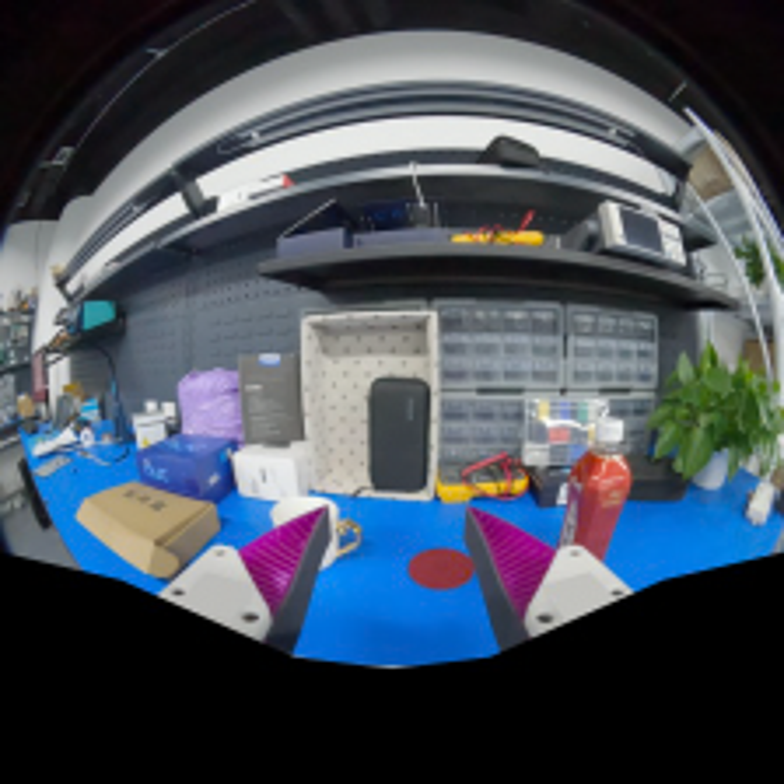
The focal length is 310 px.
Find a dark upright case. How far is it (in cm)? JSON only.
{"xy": [397, 435], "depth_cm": 55.0}
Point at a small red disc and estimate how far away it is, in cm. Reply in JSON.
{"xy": [439, 565], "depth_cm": 36.0}
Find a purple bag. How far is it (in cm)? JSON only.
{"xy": [211, 404], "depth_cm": 62.4}
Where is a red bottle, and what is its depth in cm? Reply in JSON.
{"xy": [600, 495], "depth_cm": 21.3}
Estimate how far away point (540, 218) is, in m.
0.666
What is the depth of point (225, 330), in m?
0.883
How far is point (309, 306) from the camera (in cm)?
82.3
